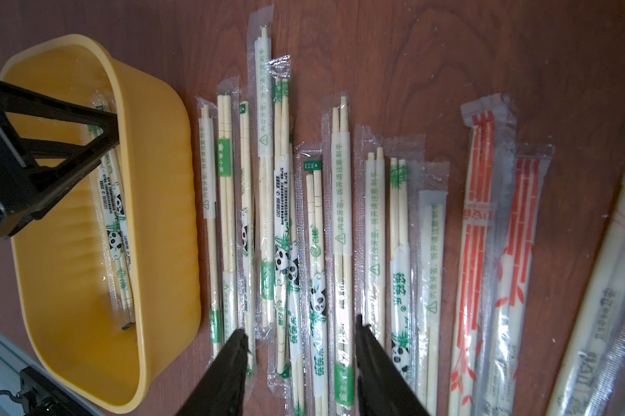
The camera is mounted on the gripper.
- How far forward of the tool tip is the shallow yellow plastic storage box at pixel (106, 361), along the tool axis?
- 7.8 cm
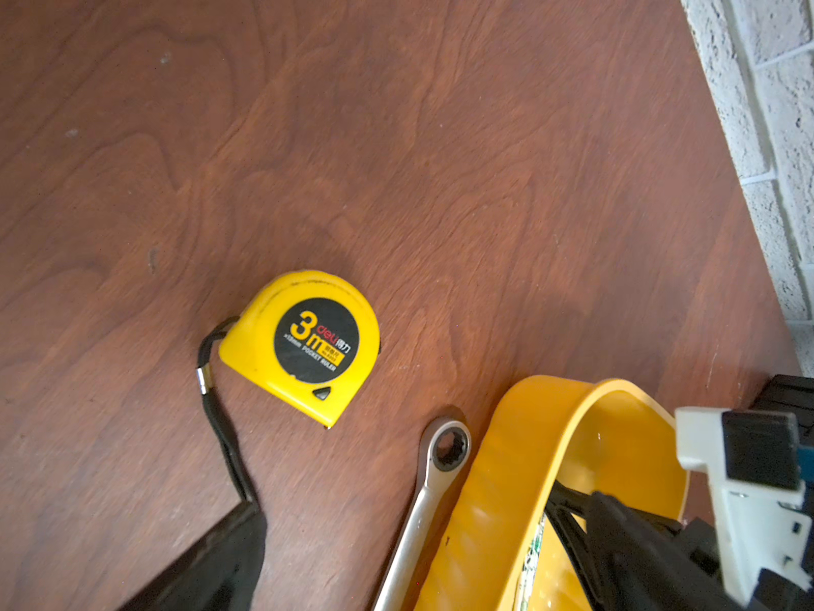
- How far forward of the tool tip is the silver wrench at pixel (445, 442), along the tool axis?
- 9.4 cm
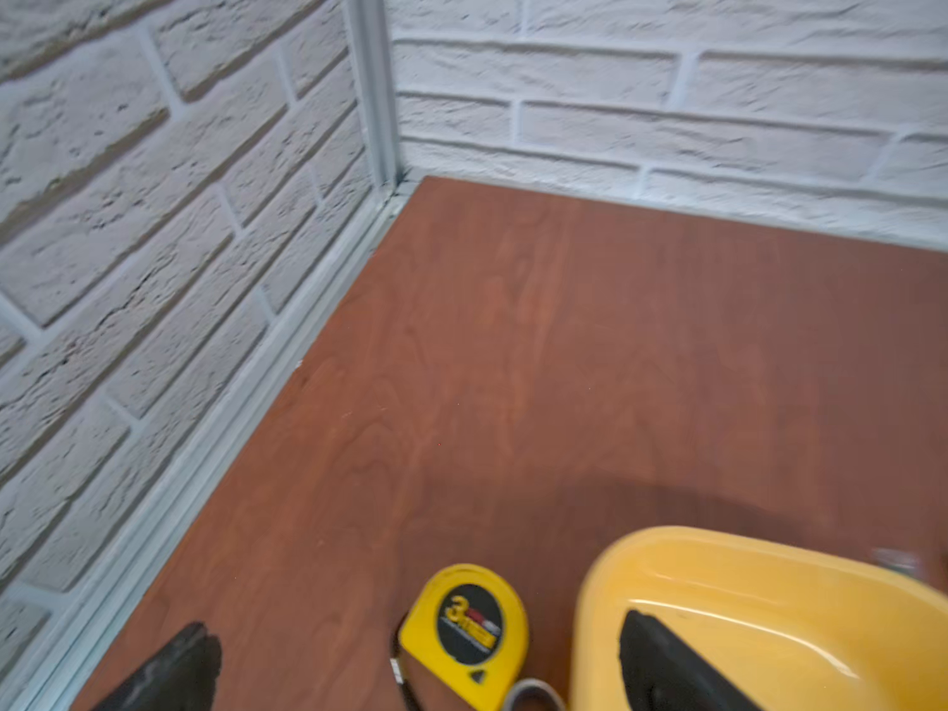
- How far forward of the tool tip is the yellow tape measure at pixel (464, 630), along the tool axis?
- 7.5 cm
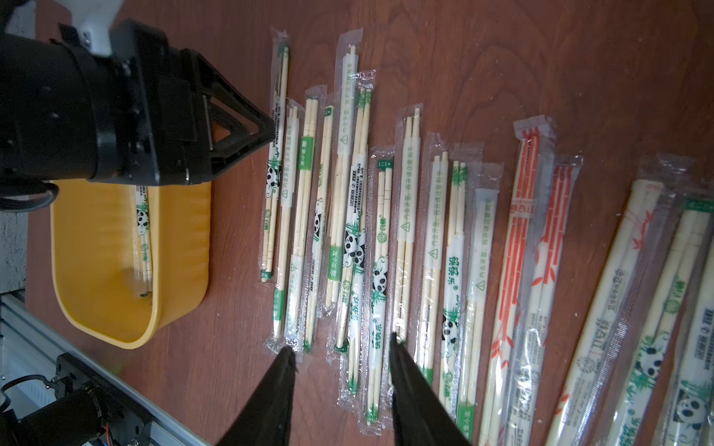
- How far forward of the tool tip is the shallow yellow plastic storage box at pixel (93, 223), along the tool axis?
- 18.5 cm
